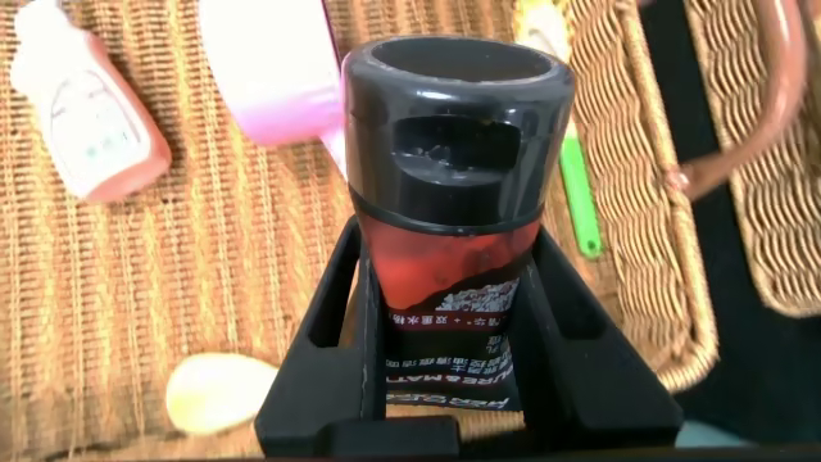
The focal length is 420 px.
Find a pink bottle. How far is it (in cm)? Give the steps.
Pixel: (90, 109)
Edge pixels: (37, 122), (121, 76)
Span in the image = √((121 - 37)² + (122 - 76)²) = 96 px
Physical span ≈ 5.0 cm
Distance from the camera = focal length · physical span / span in the image = 420 · 5.0 / 96 = 21.9 cm
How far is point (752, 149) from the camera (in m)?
0.18
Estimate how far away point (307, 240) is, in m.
0.25
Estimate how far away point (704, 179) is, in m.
0.20
